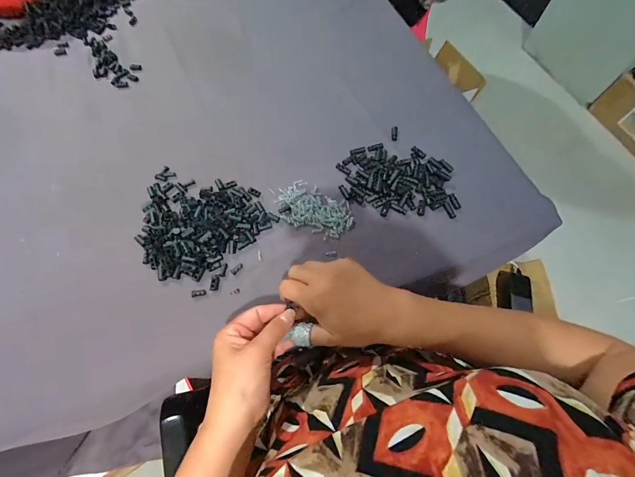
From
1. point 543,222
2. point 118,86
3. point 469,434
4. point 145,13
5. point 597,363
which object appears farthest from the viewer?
point 145,13

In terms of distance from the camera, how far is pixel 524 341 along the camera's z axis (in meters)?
0.31

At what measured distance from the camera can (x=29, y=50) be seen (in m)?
0.60

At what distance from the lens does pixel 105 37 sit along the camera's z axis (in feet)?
2.02

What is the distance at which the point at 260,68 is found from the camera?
2.018 feet

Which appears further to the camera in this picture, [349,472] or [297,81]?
[297,81]

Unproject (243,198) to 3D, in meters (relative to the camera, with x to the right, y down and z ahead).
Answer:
(-0.107, -0.058, 0.450)

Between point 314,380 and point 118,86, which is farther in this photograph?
point 118,86

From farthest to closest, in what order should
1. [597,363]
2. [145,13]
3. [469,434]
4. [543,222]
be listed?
[145,13], [543,222], [597,363], [469,434]

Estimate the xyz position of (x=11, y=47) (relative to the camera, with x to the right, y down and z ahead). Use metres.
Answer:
(-0.602, -0.377, 0.609)

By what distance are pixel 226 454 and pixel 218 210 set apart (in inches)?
11.14

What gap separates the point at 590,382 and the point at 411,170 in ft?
1.08

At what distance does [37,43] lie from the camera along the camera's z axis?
611mm

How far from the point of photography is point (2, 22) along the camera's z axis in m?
0.62

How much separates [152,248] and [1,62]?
540mm

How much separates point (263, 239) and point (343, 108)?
12.29 inches

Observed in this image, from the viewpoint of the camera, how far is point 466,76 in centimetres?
102.6

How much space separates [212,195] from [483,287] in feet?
2.33

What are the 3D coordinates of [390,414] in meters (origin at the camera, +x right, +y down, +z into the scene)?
(0.053, 0.128, 0.224)

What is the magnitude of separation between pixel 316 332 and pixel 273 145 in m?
0.40

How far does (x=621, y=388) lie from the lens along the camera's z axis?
0.24m

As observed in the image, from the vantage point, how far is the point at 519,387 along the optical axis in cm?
20.7

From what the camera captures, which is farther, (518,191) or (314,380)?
(518,191)
